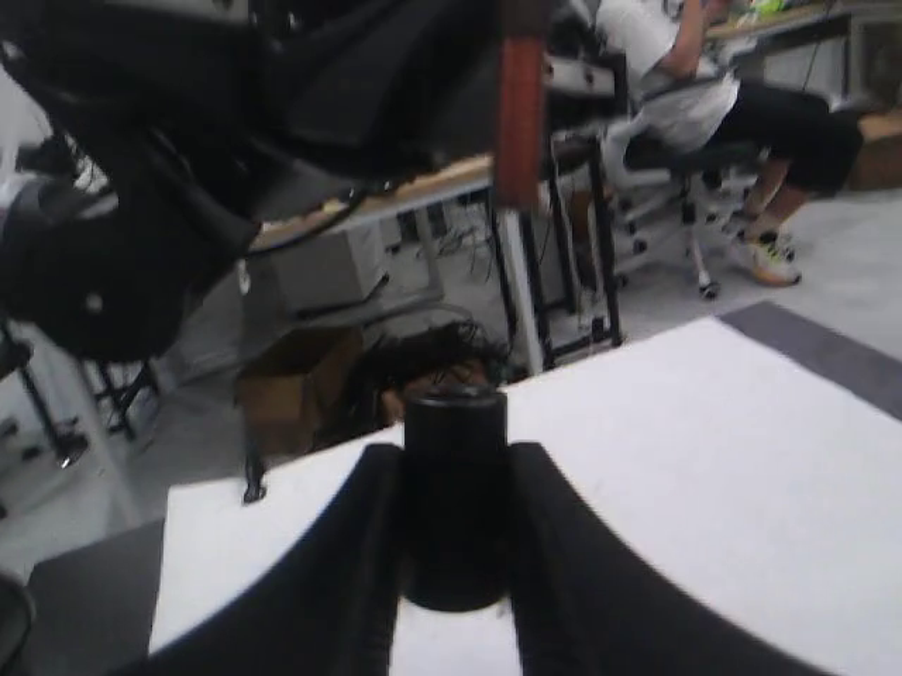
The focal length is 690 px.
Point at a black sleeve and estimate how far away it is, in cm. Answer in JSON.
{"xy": [454, 521], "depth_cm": 10.6}
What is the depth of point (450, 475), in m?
0.11
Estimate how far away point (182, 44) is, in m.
0.16
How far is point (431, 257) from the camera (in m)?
3.10
